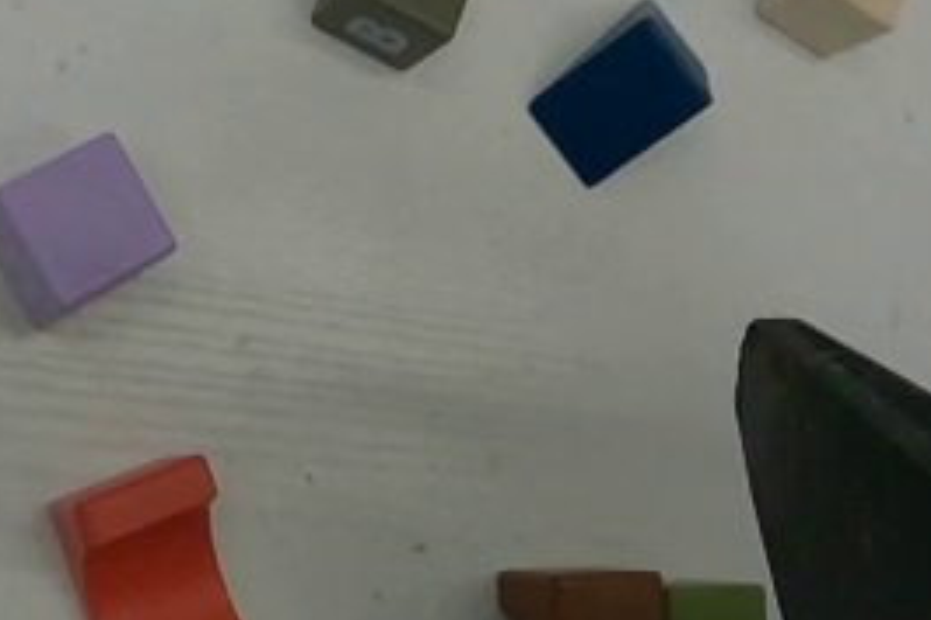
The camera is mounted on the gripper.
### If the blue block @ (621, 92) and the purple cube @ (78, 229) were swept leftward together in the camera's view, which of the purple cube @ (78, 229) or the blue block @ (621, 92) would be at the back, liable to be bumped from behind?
the blue block

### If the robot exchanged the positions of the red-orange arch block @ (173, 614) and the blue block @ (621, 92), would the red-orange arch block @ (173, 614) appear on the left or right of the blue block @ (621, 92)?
right

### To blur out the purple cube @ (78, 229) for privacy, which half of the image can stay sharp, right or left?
right

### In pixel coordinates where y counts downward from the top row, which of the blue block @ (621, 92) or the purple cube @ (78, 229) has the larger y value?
the purple cube

